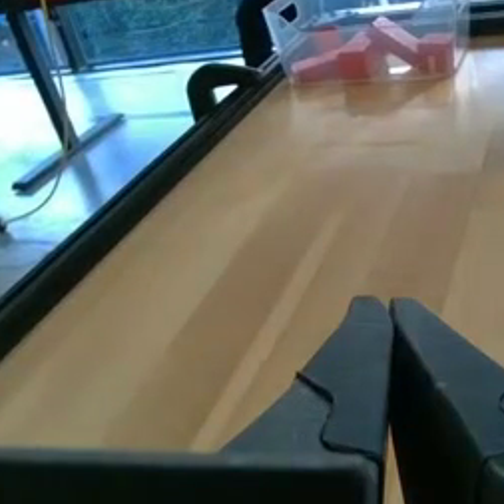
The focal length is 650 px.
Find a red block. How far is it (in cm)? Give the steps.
Location: (395, 40)
Edges: (371, 27), (417, 50)
Apparent size = √((417 − 371)² + (50 − 27)²) = 51 px
Physical size ≈ 5.1 cm
Distance from the camera = focal length × physical size ÷ apparent size = 650 × 5.1 ÷ 51 = 65.0 cm
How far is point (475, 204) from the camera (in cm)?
41.2
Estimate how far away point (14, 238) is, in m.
2.452
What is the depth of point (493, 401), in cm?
6.9
